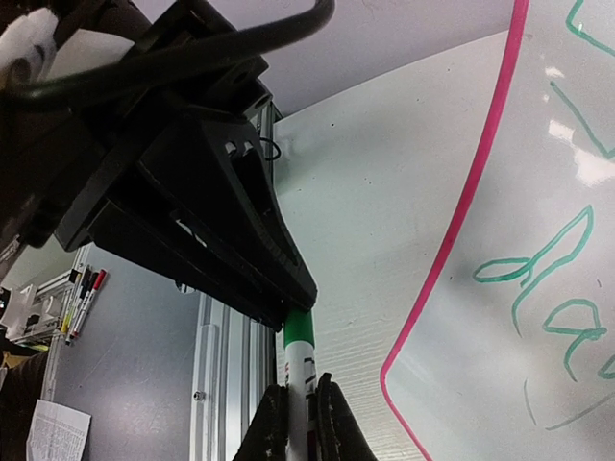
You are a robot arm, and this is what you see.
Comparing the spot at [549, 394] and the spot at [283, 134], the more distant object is the spot at [283, 134].
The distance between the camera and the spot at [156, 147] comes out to 8.1 cm.
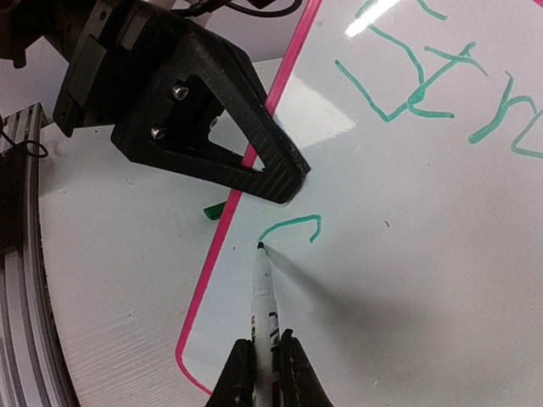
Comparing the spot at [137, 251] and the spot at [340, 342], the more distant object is the spot at [137, 251].
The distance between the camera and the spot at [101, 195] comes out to 31.4 cm.
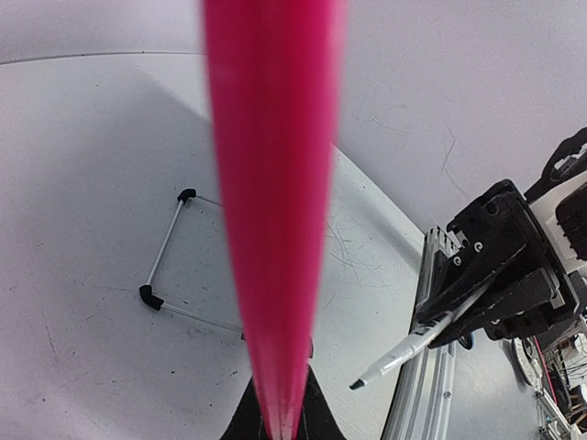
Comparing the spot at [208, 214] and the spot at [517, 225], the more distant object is the spot at [208, 214].
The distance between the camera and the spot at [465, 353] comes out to 46.8 cm.
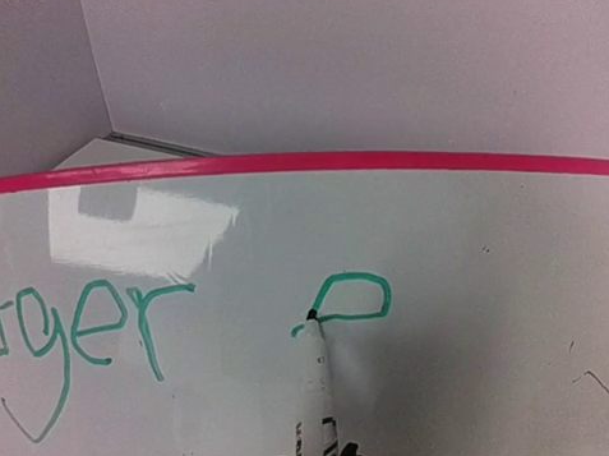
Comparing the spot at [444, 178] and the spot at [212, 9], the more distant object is the spot at [212, 9].
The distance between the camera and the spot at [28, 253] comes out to 13.1 cm.
